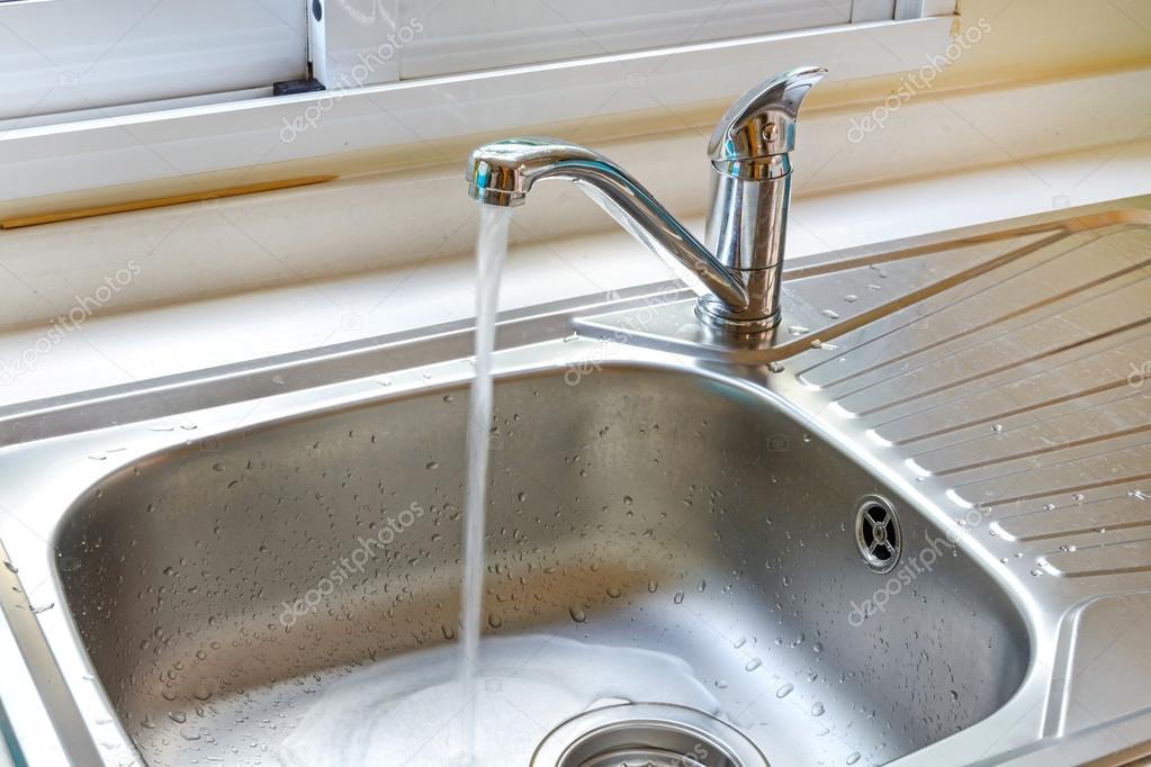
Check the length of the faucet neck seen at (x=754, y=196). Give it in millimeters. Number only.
135

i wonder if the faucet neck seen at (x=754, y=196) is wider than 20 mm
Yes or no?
yes

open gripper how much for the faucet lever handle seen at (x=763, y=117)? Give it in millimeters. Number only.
37

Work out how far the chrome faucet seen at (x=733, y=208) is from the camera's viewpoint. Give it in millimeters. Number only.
1108

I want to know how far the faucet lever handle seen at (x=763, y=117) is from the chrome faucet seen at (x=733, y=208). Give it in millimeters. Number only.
56

